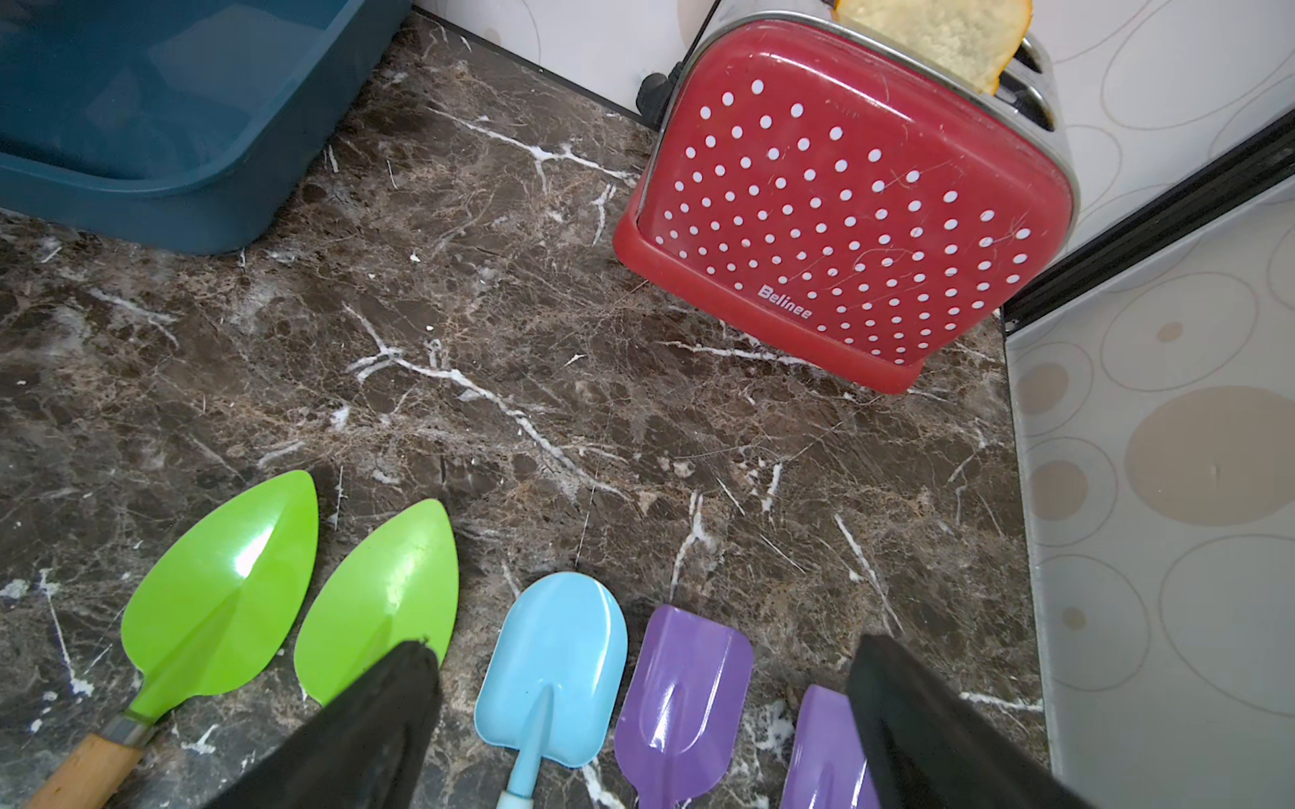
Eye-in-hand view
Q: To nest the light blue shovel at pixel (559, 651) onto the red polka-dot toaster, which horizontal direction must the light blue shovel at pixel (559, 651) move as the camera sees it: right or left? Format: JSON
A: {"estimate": "right"}
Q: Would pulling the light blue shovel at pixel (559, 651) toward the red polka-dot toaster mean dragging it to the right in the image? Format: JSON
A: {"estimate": "yes"}
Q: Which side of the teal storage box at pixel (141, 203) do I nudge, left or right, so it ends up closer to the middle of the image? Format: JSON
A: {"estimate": "left"}
